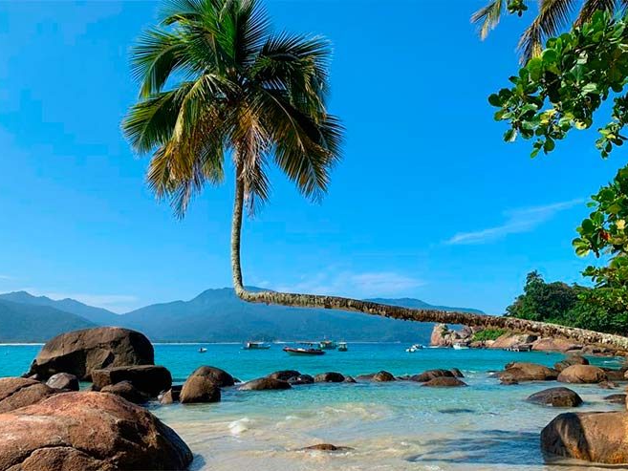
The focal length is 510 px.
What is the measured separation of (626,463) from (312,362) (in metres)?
50.0

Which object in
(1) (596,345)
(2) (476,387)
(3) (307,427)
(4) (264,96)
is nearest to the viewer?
(1) (596,345)

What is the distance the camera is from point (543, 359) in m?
53.4

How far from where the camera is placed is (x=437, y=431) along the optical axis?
11189mm

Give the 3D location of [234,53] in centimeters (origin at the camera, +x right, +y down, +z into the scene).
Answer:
(-145, -334, 938)

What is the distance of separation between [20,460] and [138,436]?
141 centimetres

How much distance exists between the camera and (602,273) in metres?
6.52

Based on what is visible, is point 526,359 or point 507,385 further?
point 526,359

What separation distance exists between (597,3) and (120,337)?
22.5 m

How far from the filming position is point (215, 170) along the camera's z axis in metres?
11.5

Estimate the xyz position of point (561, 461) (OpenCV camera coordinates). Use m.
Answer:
(3.82, 3.49, 7.86)

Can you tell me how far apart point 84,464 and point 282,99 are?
677 centimetres

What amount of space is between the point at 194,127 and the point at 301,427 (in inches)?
286

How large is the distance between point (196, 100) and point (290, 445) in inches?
258

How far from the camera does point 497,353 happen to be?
72351 millimetres

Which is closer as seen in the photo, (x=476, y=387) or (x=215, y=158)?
(x=215, y=158)

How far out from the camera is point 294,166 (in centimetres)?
1035

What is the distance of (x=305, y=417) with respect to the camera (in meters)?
13.9

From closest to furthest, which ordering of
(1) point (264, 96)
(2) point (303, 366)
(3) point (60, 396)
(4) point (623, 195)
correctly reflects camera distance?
(4) point (623, 195) < (3) point (60, 396) < (1) point (264, 96) < (2) point (303, 366)

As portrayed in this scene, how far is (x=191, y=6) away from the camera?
985 centimetres

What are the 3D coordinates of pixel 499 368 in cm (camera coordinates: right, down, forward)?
(1462, 1048, 4023)

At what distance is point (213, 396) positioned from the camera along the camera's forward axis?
17780mm
